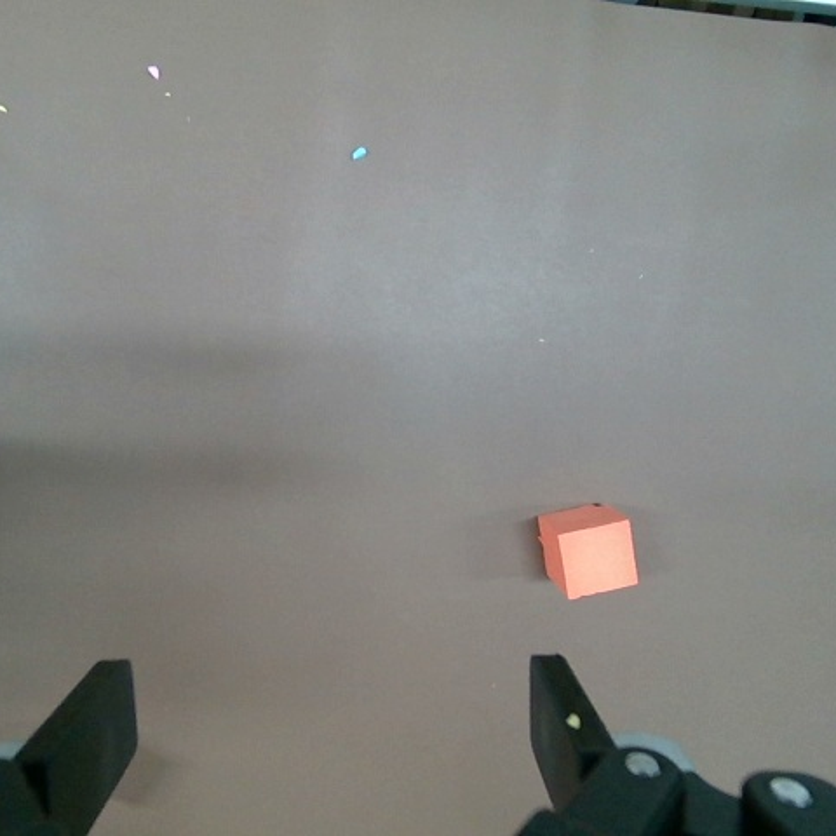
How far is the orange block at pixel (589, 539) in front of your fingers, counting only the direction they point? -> 386 mm
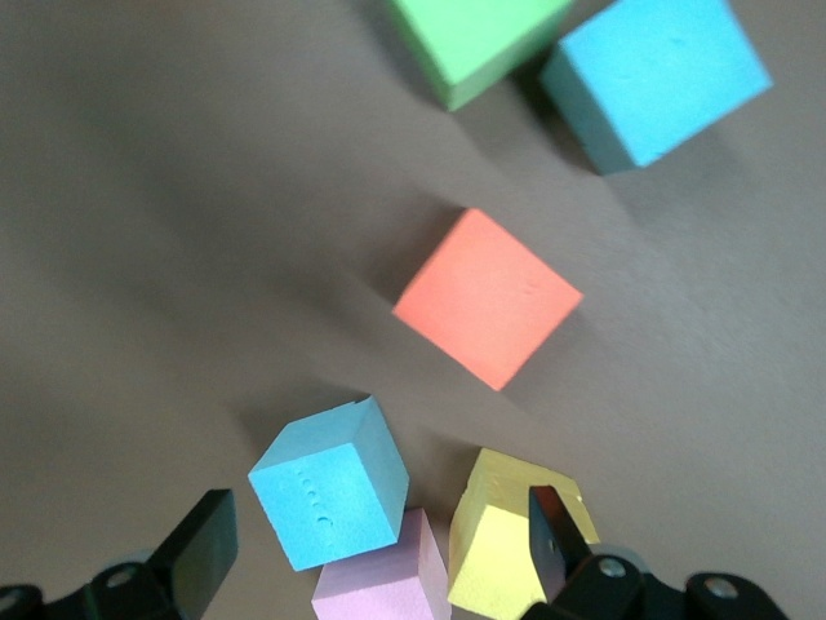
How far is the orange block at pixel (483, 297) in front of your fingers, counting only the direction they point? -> 63 mm
